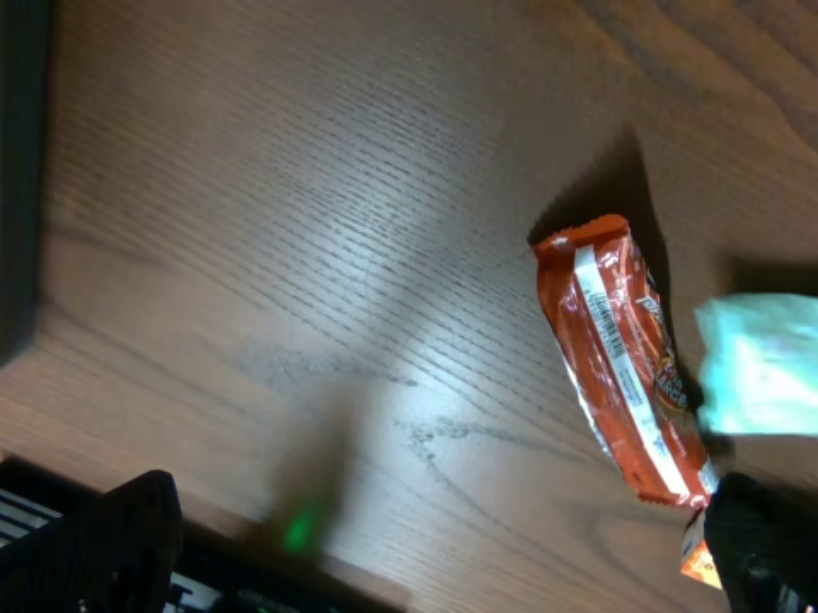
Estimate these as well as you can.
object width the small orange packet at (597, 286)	0.047 m.
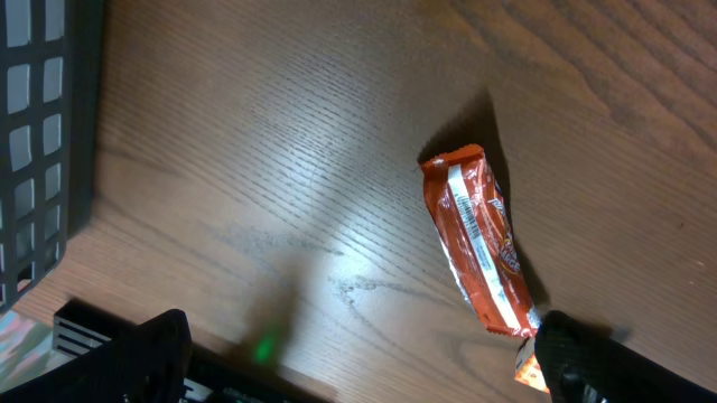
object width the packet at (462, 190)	0.046 m.
